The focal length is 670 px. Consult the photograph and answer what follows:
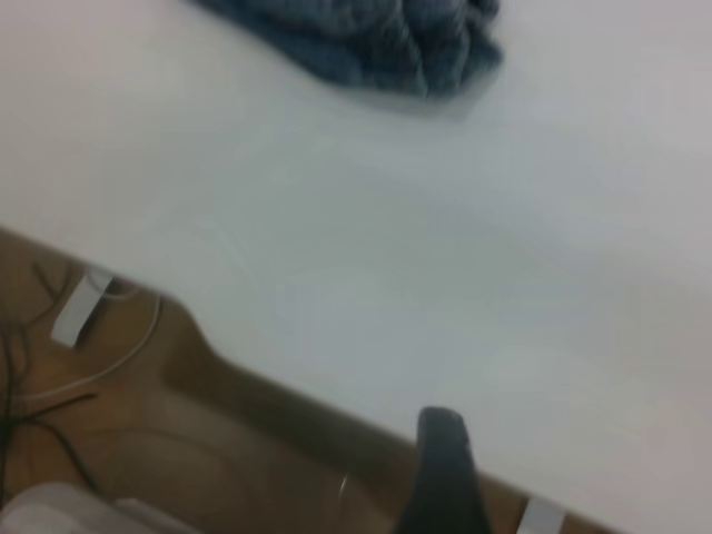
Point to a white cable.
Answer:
(109, 369)

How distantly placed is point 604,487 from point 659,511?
29mm

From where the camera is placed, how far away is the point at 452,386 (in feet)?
1.344

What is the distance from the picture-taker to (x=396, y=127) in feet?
1.513

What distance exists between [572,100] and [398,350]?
206 mm

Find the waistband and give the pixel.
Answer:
(384, 39)

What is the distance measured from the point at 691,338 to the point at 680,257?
51 mm

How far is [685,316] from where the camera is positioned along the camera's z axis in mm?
405

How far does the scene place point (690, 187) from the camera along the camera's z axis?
431 mm

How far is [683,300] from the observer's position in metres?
0.408

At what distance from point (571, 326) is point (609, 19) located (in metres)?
0.226

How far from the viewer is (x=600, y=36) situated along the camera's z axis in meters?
0.471

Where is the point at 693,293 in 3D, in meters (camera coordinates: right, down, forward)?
(0.206, 0.012, 0.409)

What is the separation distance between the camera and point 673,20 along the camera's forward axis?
473 millimetres

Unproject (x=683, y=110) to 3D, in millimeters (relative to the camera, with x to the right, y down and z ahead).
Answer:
(219, -107, 449)

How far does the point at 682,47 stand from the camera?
1.527ft
